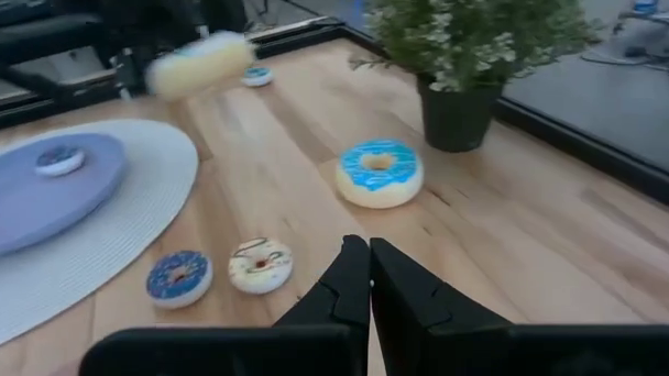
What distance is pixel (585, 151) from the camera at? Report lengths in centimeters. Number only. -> 33.9
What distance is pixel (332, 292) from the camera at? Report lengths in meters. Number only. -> 0.070
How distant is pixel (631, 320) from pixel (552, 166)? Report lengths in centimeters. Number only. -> 16.1
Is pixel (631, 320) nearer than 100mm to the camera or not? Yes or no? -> No.
